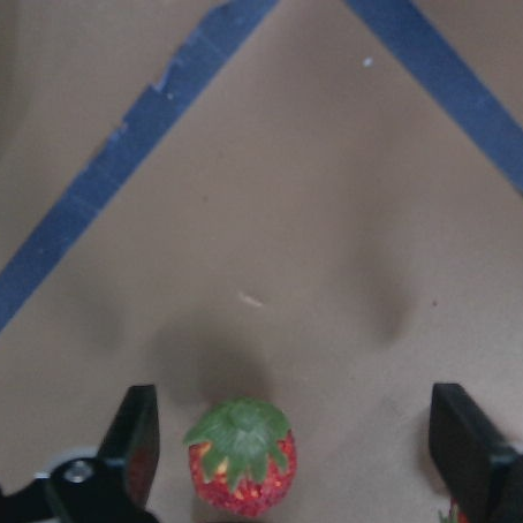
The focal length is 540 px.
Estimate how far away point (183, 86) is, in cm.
12.3
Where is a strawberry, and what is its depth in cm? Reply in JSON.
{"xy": [241, 442], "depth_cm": 14.7}
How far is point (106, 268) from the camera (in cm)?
14.3
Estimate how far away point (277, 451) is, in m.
0.15
